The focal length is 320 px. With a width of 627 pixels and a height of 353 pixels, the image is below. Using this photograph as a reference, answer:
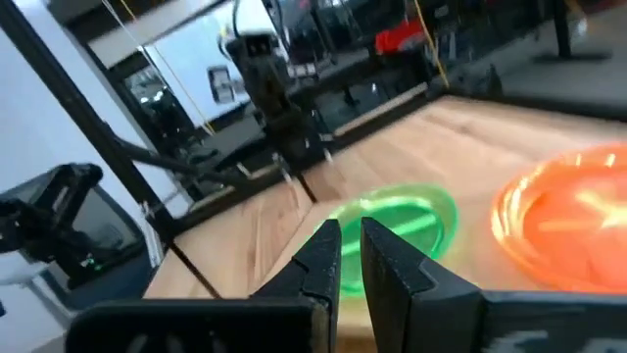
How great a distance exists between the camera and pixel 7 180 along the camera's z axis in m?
2.36

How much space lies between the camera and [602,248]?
20.4 centimetres

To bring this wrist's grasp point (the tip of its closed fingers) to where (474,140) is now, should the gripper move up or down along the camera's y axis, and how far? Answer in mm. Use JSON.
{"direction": "up", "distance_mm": 76}

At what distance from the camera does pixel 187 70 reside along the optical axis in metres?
3.15

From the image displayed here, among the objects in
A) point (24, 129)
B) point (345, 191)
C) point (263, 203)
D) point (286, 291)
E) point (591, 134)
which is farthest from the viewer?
point (24, 129)

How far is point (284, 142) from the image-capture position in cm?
74.3

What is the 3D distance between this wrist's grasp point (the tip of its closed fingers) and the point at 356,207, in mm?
283

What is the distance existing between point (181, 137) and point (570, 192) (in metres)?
3.55

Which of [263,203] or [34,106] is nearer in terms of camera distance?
[263,203]

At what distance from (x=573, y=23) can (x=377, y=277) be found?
4.51 metres

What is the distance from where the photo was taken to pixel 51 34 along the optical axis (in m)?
2.84

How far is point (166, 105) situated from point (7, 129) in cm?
123.5

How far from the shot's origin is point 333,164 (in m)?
0.70

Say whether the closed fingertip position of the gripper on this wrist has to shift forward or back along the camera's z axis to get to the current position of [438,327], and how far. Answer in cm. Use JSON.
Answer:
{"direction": "back", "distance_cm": 6.0}

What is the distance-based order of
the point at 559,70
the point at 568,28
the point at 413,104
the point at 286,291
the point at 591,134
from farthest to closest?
the point at 568,28
the point at 559,70
the point at 413,104
the point at 591,134
the point at 286,291

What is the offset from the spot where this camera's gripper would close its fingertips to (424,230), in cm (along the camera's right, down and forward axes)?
(9.0, 3.4, 19.7)

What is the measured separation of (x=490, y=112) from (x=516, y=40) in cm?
410.7

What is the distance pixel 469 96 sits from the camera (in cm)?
66.4

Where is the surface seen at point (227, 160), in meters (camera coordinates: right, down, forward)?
(-0.308, -0.055, 1.061)

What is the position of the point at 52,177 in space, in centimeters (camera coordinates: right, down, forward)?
(-68.2, 0.3, 80.1)

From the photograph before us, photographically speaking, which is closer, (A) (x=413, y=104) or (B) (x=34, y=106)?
(A) (x=413, y=104)

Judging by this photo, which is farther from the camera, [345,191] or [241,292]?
[345,191]

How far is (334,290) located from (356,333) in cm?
21.2

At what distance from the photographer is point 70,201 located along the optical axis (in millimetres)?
803

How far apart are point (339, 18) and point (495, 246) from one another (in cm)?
344.7

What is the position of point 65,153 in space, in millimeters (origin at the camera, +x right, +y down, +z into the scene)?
(-2009, -183, 2477)

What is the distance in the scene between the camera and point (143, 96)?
126.51 inches
